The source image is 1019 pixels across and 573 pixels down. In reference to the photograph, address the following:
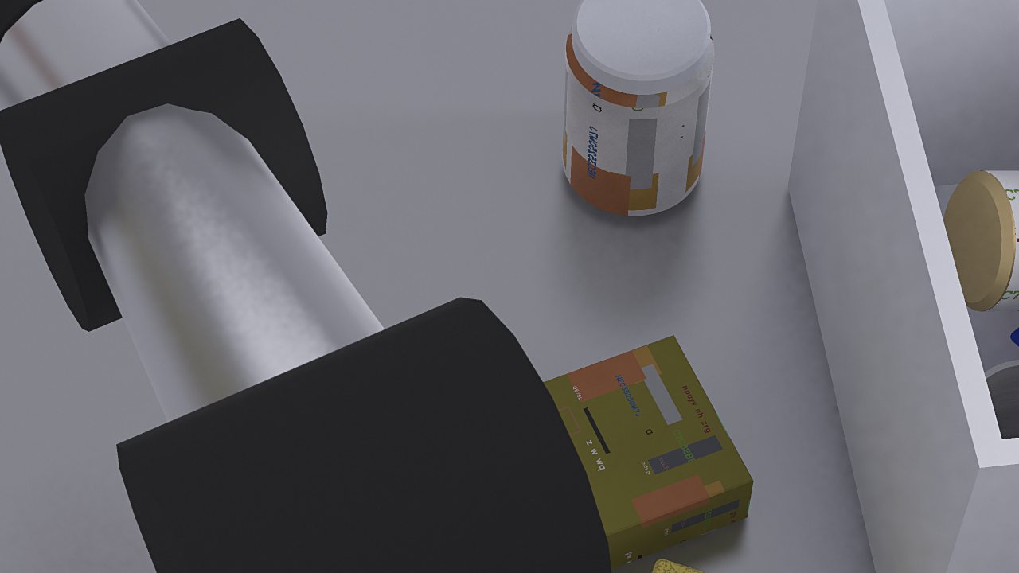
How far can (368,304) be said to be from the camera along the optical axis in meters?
1.282

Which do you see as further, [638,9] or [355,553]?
[638,9]

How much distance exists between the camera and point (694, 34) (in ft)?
4.036

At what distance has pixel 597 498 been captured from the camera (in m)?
1.175

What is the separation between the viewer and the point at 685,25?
123.3cm

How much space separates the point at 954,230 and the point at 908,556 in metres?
0.162

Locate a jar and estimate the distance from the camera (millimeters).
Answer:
(636, 102), 1229 millimeters

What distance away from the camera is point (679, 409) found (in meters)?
1.203

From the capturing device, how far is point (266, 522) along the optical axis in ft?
1.800

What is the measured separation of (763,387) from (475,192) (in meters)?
0.191

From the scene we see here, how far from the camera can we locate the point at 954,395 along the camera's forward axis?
1005 mm

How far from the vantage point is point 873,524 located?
119.0cm

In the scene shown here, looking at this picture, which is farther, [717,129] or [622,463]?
[717,129]

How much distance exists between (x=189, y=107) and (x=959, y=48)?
0.507 meters

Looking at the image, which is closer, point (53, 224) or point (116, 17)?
point (53, 224)

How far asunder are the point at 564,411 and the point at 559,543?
63.5 cm

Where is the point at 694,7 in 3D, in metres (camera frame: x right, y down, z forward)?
(0.093, -0.140, 1.240)

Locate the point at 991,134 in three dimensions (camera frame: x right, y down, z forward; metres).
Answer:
(0.251, -0.079, 1.288)
